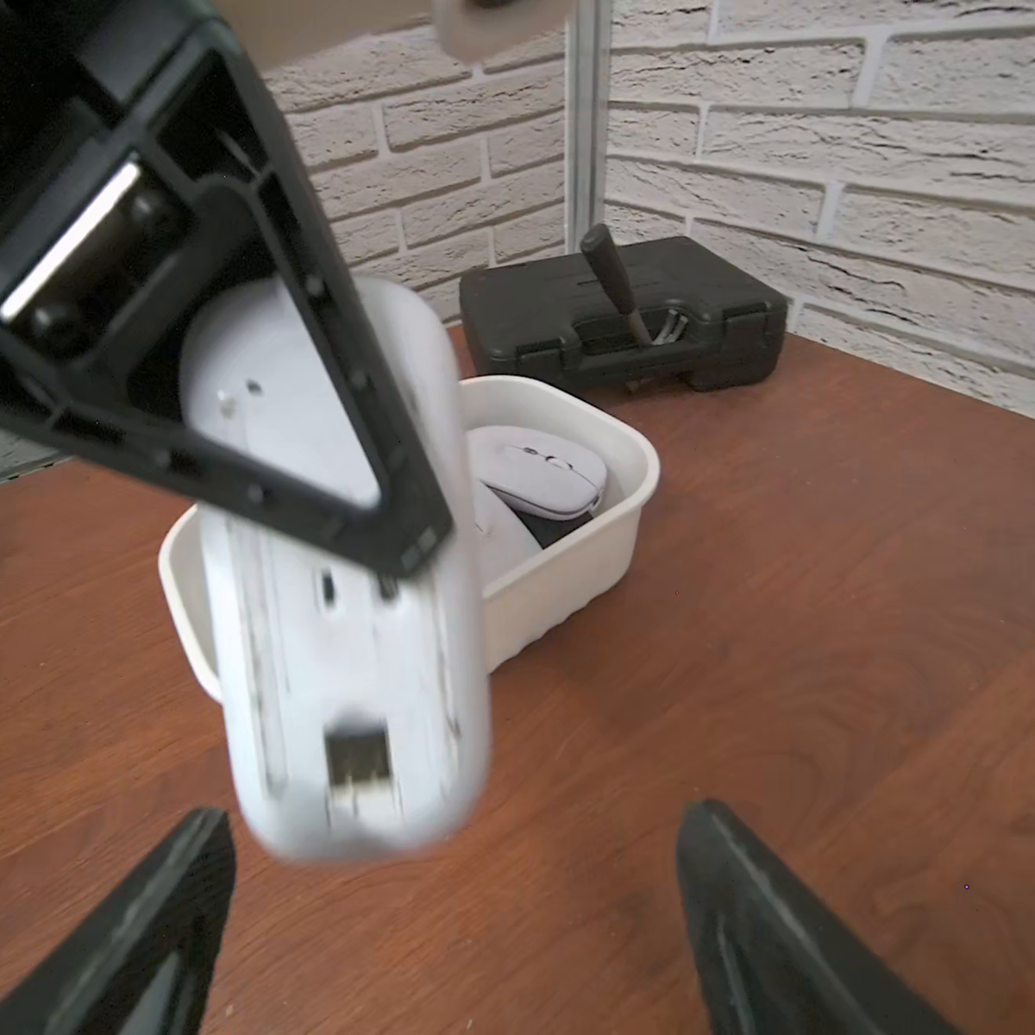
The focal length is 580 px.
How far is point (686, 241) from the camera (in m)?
0.576
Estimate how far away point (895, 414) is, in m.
0.414
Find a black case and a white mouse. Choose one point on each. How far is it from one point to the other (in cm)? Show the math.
Black case: at (547, 329), depth ≈ 46.1 cm
White mouse: at (547, 476), depth ≈ 34.0 cm
Offset across the image ≈ 11.7 cm
Depth offset = 46.1 − 34.0 = 12.1 cm
Distance = √(offset across the image² + depth offset²) = √(11.7² + 12.1²) = 16.8 cm
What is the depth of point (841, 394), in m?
0.444
